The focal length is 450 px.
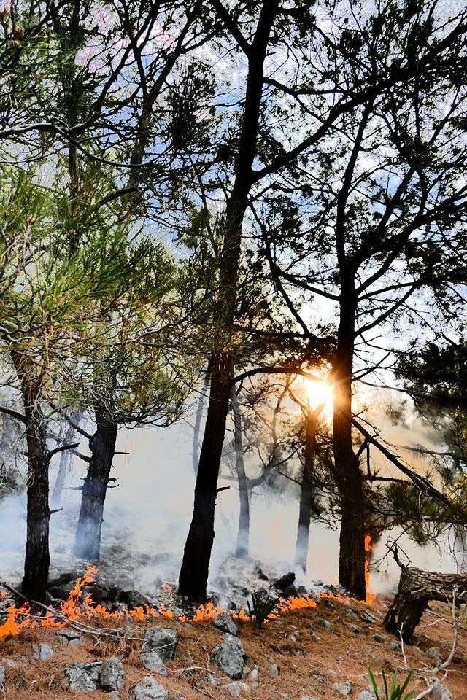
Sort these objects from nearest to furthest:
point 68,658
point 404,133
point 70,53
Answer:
point 70,53
point 68,658
point 404,133

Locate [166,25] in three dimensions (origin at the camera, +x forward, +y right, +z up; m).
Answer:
(3.45, -0.51, 2.47)

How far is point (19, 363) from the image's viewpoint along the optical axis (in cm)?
260

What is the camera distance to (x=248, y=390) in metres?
9.55

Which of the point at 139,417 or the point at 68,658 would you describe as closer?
the point at 68,658

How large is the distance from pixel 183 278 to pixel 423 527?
2836 mm

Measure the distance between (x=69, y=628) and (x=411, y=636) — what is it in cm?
292

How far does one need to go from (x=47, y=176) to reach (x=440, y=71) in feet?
13.3

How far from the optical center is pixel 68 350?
2191 mm

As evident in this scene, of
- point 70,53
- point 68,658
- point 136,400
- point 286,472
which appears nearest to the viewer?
point 70,53

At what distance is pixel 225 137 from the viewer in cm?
533

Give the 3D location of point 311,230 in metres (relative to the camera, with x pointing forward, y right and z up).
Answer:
(6.11, 1.06, 1.61)

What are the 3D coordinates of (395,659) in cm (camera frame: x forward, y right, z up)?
(332, 118, -227)

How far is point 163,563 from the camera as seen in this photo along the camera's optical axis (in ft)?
26.3

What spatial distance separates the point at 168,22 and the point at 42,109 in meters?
1.67

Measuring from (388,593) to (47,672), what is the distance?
7.66m

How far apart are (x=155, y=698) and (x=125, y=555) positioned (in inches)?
257

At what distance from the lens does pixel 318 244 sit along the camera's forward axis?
6.25 metres

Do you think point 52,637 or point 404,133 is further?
point 404,133

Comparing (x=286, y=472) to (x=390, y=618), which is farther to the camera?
(x=286, y=472)

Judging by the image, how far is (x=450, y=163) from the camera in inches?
195

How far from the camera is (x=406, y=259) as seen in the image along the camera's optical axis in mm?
5867

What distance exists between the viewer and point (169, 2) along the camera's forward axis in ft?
11.0
